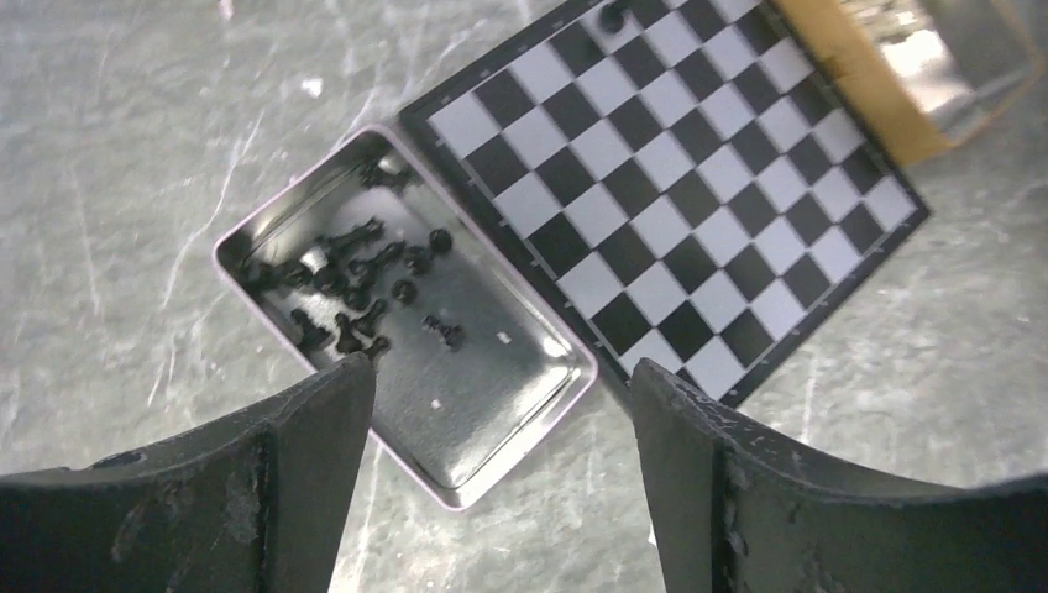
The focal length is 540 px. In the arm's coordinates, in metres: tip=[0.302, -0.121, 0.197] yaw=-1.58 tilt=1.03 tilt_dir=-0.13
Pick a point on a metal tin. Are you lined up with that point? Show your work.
Metal tin: at (471, 402)
Where the gripper would land, going straight down: (451, 367)
Offset right in the image ≈ 0.013 m
Offset up in the image ≈ -0.022 m
Image right, in the arm's axes = (cos(yaw), sin(yaw)) = (cos(-1.58), sin(-1.58)) = (-0.009, -1.000)
Image up, in the arm's axes = (-sin(yaw), cos(yaw)) = (1.000, -0.009)
Move = offset right × image right + offset up × image up = 0.013 × (-0.009, -1.000) + (-0.022) × (1.000, -0.009) = (-0.022, -0.013) m
New position = tip + move = (0.302, -0.121) + (-0.022, -0.013) = (0.280, -0.134) m
Distance to move = √((-0.022)² + (-0.013)²) = 0.026 m
Lined up (within 0.02 m)? 0.026 ≥ 0.02, so no
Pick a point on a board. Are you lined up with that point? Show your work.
Board: at (675, 178)
Where the gripper would land, going straight down: (451, 367)
Offset right in the image ≈ 0.145 m
Offset up in the image ≈ 0.128 m
Image right, in the arm's axes = (cos(yaw), sin(yaw)) = (cos(-1.58), sin(-1.58)) = (-0.009, -1.000)
Image up, in the arm's axes = (-sin(yaw), cos(yaw)) = (1.000, -0.009)
Move = offset right × image right + offset up × image up = 0.145 × (-0.009, -1.000) + 0.128 × (1.000, -0.009) = (0.127, -0.146) m
New position = tip + move = (0.302, -0.121) + (0.127, -0.146) = (0.429, -0.267) m
Distance to move = √(0.127² + (-0.146)²) = 0.194 m
Lined up (within 0.02 m)? 0.194 ≥ 0.02, so no
